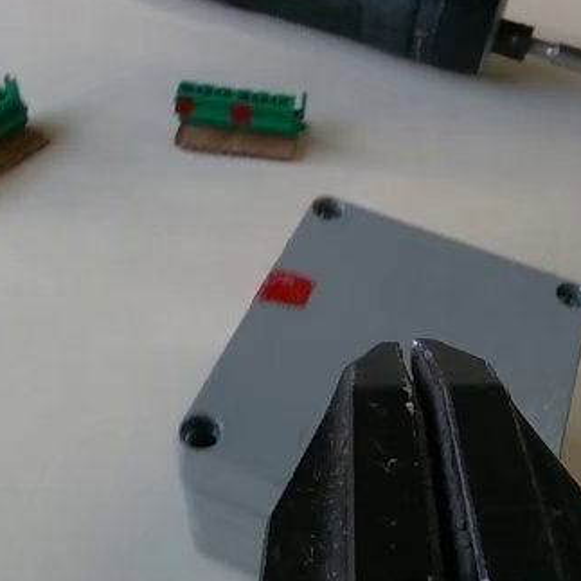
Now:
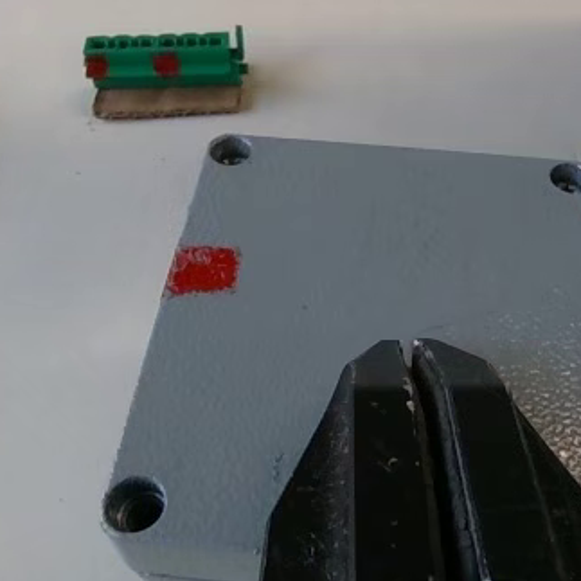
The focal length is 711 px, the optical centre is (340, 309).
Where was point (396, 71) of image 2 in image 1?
[426, 148]
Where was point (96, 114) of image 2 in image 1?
[176, 143]
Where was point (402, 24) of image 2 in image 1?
[436, 110]
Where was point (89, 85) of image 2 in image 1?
[174, 118]
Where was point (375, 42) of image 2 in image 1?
[412, 121]
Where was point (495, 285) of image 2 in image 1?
[471, 331]
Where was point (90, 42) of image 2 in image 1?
[183, 85]
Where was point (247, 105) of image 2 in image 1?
[300, 156]
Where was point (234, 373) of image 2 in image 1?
[278, 362]
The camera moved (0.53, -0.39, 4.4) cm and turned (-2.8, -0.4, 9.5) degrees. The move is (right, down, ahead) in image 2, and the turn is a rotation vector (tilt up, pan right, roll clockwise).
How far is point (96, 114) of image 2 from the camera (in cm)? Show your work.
Same point in image 1: (176, 143)
Lens distortion: small
With the camera's turn undone = (176, 143) rotated by (2.8, 0.4, -9.5) degrees = (151, 136)
Shift in x = 151 - 96 = 55 px
Pixels from centre = 151 - 340 = -189 px
Depth = (focal length * move right - pixels from centre * move ahead) / shift = (711 * 0.53 - (-189) * 4.4) / 55 = (376.83 - (-831.6)) / 55 = 1208.43 / 55 = 22.0 cm
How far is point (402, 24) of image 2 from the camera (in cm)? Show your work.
Same point in image 1: (436, 110)
Lens distortion: small
With the camera's turn undone = (436, 110) rotated by (2.8, 0.4, -9.5) degrees = (405, 58)
Shift in y = 58 - 24 = 34 px
Pixels from centre = 58 - 309 = -251 px
Depth = (focal length * move down - pixels from centre * move ahead) / shift = (711 * (-0.39) - (-251) * 4.4) / 34 = (-277.29 - (-1104.4)) / 34 = 827.11 / 34 = 24.3 cm
